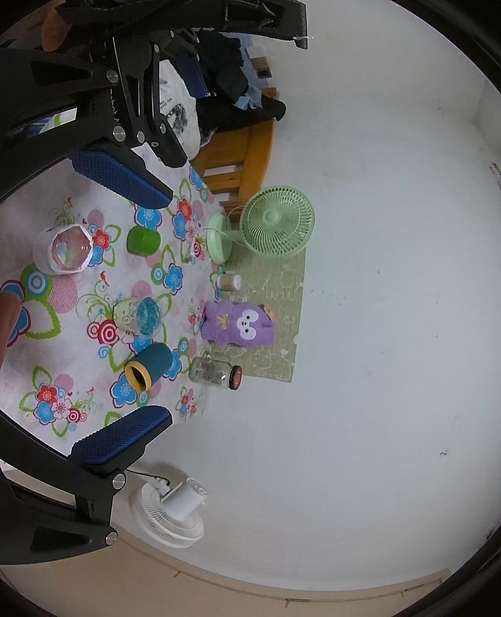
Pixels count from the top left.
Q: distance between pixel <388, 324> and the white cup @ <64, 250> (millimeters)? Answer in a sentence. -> The segment joining pixel <388, 324> and the white cup @ <64, 250> has a length of 847 millimeters.
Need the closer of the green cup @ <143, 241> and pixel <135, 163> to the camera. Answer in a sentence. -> Of pixel <135, 163> and the green cup @ <143, 241>, the one nearer the lens is pixel <135, 163>.
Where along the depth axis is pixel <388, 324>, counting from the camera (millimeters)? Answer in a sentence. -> Judging by eye, pixel <388, 324> is 652 millimeters from the camera.
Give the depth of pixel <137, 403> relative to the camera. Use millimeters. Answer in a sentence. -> The range from the camera to pixel <137, 403> is 460 millimeters.
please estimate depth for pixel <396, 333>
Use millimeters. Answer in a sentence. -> The range from the camera to pixel <396, 333> is 638 millimeters.
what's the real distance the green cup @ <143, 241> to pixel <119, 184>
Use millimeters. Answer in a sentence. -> distance from the green cup @ <143, 241> to pixel <119, 184> is roughly 348 millimeters
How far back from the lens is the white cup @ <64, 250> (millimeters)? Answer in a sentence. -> Along the camera's viewing axis, the white cup @ <64, 250> is 281 millimeters out.
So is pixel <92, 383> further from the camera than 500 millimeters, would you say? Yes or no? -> No
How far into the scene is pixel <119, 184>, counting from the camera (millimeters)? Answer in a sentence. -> Pixel <119, 184> has a depth from the camera of 77 millimeters.
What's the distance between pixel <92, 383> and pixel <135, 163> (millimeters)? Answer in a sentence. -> Pixel <135, 163> lies at a distance from pixel <92, 383> of about 397 millimeters.
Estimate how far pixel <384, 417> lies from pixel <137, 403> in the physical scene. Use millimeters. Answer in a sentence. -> Pixel <137, 403> and pixel <384, 417> sit about 726 millimeters from each other.
